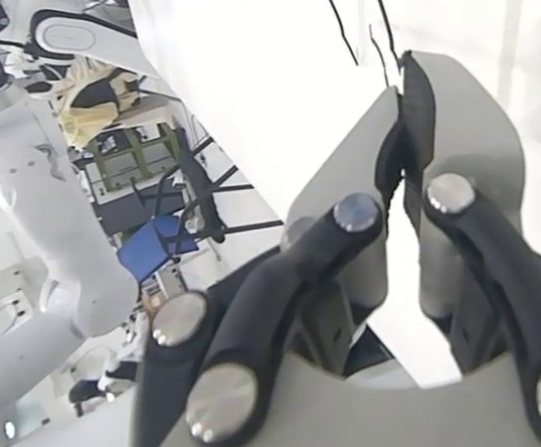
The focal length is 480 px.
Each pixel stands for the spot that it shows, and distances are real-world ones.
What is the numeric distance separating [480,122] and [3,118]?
67.6 centimetres

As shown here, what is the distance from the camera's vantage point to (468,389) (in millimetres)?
67

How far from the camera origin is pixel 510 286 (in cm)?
6.9

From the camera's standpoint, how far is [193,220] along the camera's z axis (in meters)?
3.22

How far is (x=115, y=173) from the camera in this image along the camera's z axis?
4.56m

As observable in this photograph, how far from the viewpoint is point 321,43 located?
0.826 feet

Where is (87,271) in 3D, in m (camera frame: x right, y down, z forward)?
(-0.251, 0.055, 0.822)

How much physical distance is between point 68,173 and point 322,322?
0.71 metres

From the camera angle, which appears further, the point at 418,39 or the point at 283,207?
the point at 283,207

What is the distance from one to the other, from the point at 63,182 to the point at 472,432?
727 millimetres

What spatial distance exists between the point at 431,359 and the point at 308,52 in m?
0.20

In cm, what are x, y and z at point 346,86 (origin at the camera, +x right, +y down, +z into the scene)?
(4.2, -7.5, 24.6)

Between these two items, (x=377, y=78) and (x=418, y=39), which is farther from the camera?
(x=377, y=78)

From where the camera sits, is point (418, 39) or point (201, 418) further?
point (418, 39)

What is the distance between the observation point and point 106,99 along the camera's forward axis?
3.14 m

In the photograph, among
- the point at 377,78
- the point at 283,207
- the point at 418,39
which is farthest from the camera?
the point at 283,207

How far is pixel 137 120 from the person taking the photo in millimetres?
3390

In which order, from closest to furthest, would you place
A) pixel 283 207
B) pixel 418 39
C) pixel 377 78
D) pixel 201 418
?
pixel 201 418 < pixel 418 39 < pixel 377 78 < pixel 283 207

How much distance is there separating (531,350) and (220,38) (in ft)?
1.33

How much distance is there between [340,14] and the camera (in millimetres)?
221

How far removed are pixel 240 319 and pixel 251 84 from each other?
0.33 metres

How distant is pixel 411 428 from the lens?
0.220 feet

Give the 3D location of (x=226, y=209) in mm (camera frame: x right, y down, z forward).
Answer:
(-298, -143, 4022)
